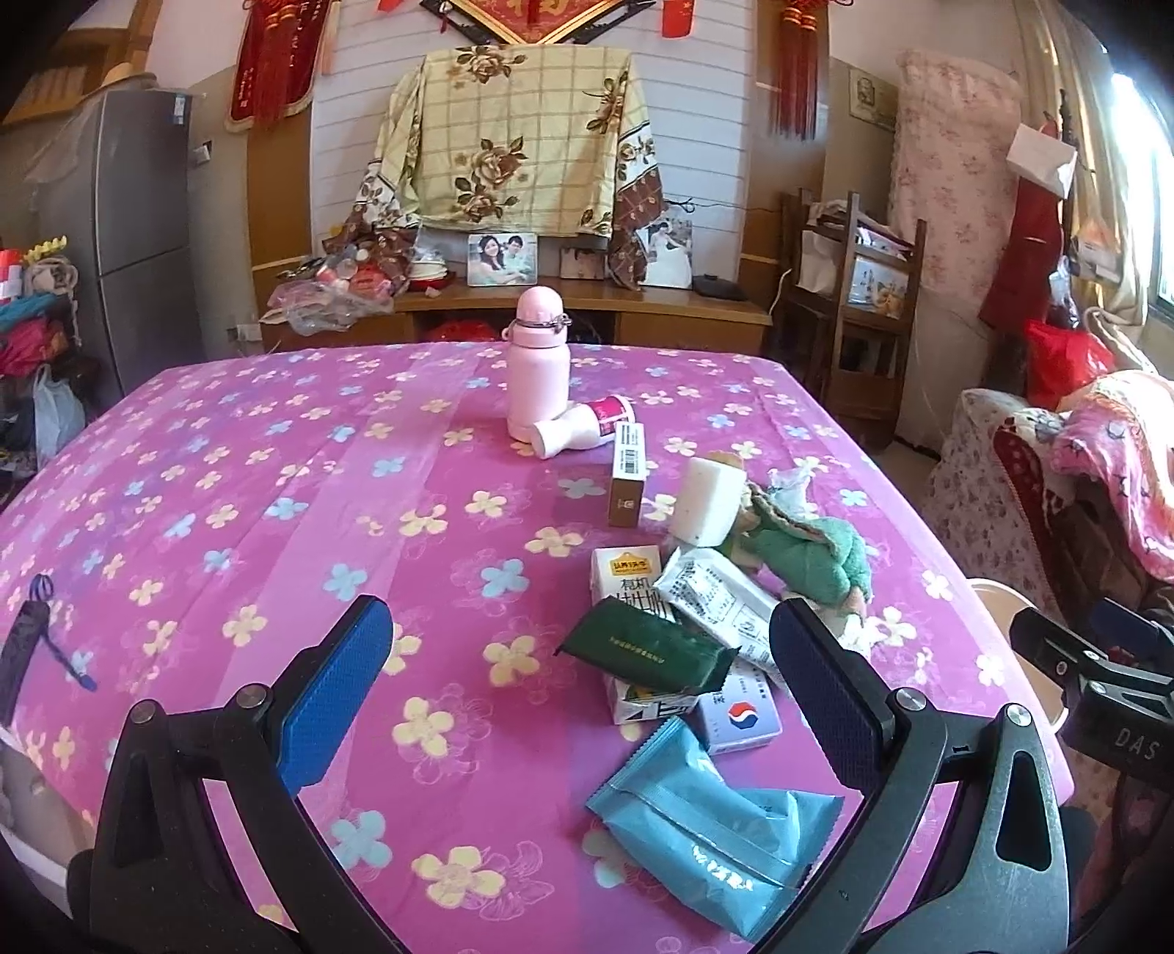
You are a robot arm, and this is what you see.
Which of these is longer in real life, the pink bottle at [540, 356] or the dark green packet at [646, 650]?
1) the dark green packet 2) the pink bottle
2) the pink bottle
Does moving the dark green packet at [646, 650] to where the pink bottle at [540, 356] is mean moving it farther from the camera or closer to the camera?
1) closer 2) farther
2) farther
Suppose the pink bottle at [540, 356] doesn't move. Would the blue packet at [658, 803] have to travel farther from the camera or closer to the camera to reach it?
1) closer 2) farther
2) farther
